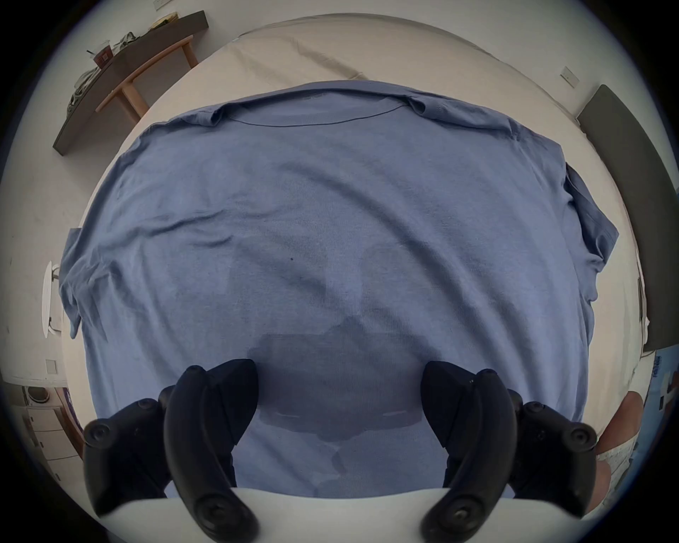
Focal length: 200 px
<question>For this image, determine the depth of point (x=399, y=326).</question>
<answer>10.1 cm</answer>
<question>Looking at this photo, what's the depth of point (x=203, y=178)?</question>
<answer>12.3 cm</answer>
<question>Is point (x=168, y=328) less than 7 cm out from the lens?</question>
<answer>No</answer>
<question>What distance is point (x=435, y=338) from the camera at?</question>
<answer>9.9 cm</answer>
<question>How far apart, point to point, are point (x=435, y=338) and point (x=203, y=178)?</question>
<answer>19.6 cm</answer>
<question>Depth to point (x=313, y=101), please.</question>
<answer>14.3 cm</answer>
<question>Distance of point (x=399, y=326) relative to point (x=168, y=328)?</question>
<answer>14.6 cm</answer>
